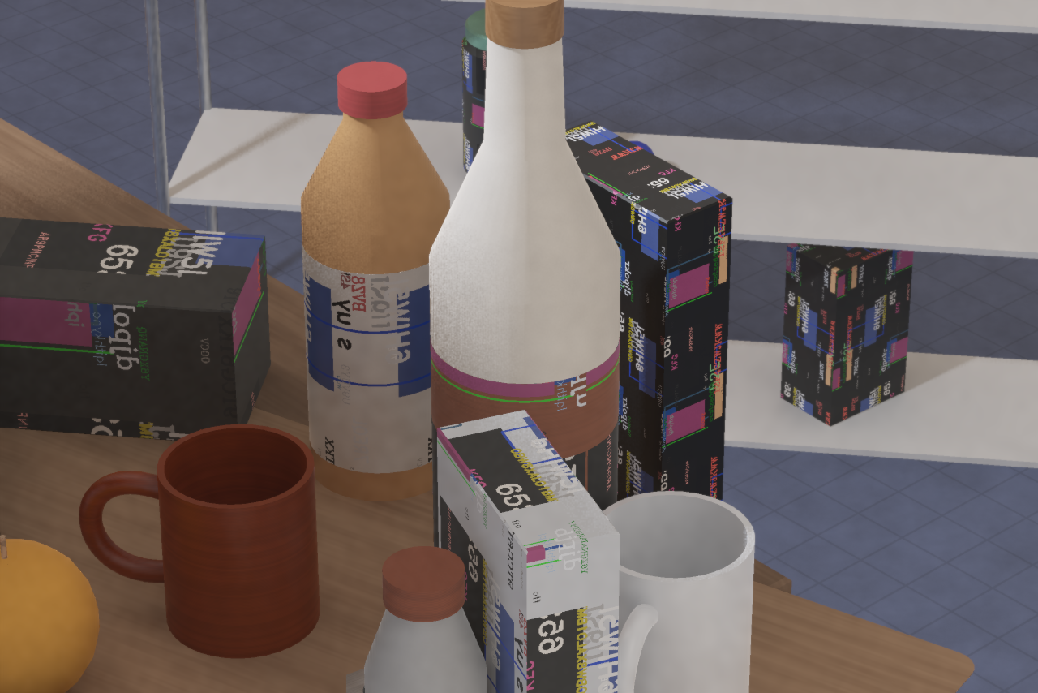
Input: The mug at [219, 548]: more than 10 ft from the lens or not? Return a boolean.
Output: False
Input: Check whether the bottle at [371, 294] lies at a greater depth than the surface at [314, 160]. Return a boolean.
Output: False
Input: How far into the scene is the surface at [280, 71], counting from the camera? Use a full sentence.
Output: Along the camera's viewing axis, the surface at [280, 71] is 12.4 ft out.
